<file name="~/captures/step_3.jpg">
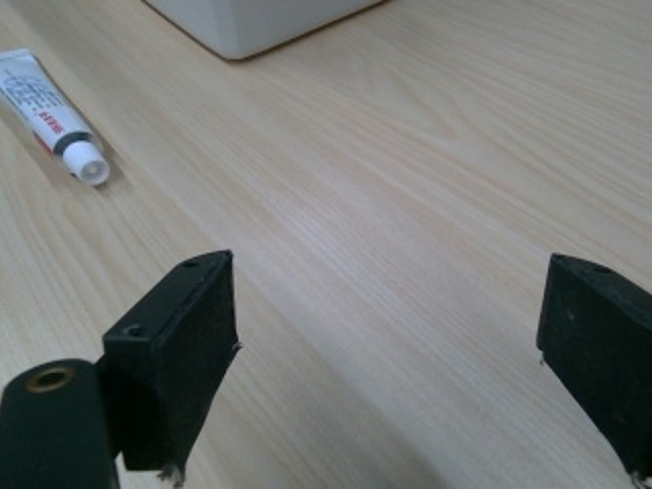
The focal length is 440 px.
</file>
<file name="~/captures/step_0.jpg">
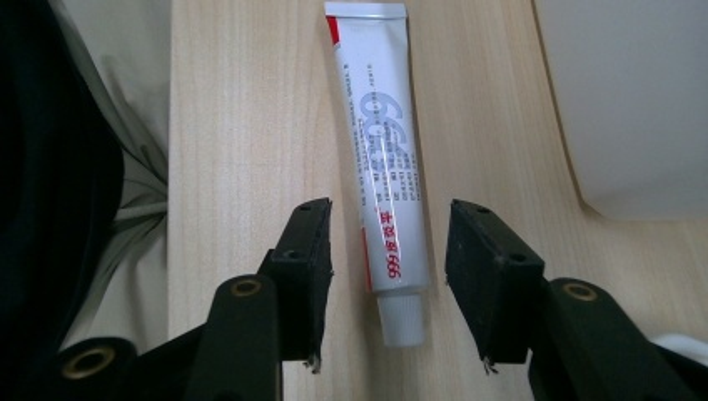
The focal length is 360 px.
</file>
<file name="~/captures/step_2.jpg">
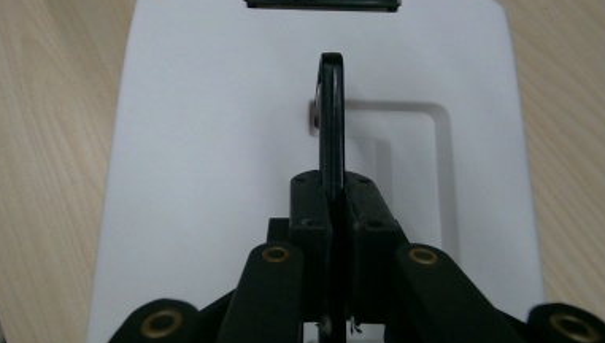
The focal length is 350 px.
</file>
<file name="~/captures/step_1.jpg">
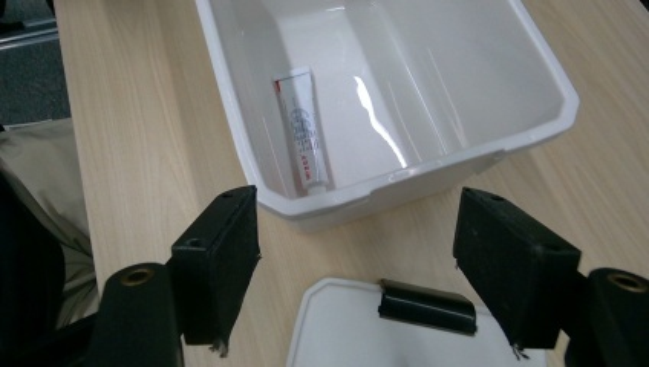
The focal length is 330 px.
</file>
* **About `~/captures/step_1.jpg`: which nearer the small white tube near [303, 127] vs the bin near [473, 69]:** bin
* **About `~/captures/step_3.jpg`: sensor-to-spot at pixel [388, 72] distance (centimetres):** 26.7
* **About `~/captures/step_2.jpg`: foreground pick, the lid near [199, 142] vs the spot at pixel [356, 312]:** spot at pixel [356, 312]
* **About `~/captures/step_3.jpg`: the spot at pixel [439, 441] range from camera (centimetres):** 14.1
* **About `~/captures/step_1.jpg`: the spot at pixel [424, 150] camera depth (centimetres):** 30.5
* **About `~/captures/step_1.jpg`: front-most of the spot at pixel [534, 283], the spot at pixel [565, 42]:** spot at pixel [534, 283]
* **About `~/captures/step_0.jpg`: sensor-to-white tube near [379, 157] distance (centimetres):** 12.8
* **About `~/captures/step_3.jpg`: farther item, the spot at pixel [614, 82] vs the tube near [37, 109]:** spot at pixel [614, 82]
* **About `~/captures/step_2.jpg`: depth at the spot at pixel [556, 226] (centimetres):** 20.6
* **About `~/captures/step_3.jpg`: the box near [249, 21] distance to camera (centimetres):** 24.6
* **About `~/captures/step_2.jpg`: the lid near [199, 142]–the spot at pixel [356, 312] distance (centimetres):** 8.2
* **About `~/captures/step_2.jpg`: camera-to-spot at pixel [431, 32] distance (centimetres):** 15.9
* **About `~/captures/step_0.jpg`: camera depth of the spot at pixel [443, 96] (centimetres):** 15.3
